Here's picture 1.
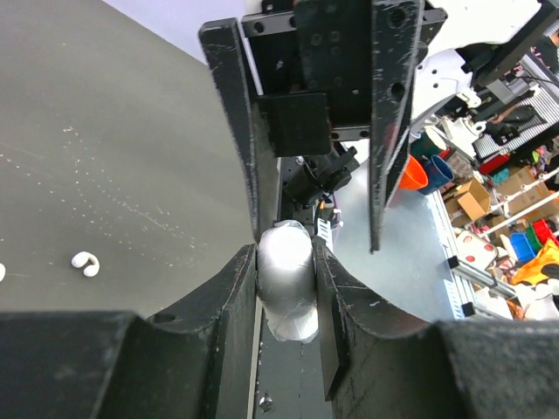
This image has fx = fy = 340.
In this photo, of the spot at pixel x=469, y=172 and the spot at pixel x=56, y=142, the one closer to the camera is the spot at pixel x=56, y=142.
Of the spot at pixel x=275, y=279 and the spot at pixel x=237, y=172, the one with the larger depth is the spot at pixel x=237, y=172.
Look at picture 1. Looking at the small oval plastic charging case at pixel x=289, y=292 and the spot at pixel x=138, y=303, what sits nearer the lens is the small oval plastic charging case at pixel x=289, y=292.
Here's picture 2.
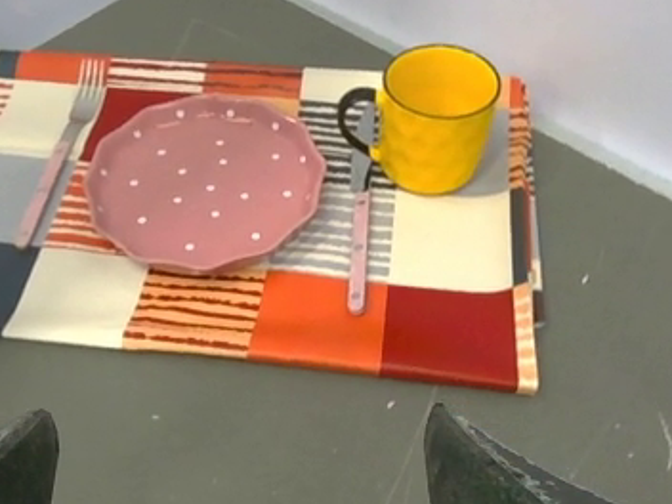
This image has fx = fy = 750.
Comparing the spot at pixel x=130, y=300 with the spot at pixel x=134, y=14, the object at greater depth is the spot at pixel x=134, y=14.
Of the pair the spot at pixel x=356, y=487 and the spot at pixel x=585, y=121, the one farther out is the spot at pixel x=585, y=121.
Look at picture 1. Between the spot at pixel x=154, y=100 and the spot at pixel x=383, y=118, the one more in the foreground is the spot at pixel x=383, y=118.
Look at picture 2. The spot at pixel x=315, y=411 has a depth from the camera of 0.504 meters.
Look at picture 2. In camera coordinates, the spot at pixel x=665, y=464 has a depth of 0.492 meters.
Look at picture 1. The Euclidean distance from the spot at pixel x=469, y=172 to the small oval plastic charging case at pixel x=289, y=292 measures 1.620 meters.
